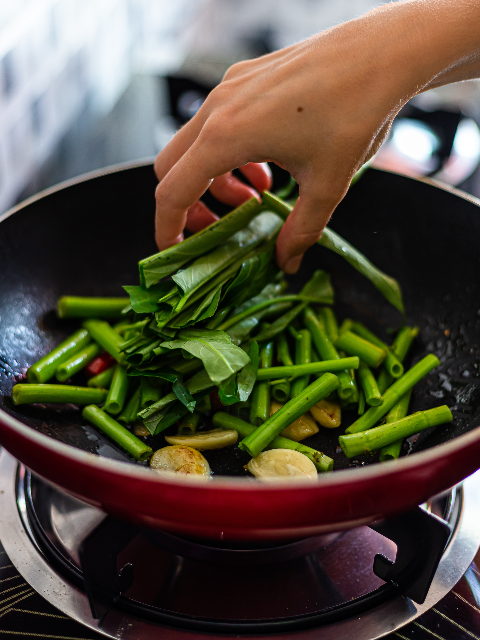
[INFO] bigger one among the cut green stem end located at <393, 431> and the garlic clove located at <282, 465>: cut green stem end
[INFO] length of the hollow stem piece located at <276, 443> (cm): 6.5
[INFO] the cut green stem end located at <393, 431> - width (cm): 0.9
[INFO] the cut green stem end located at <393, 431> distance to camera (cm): 41.0
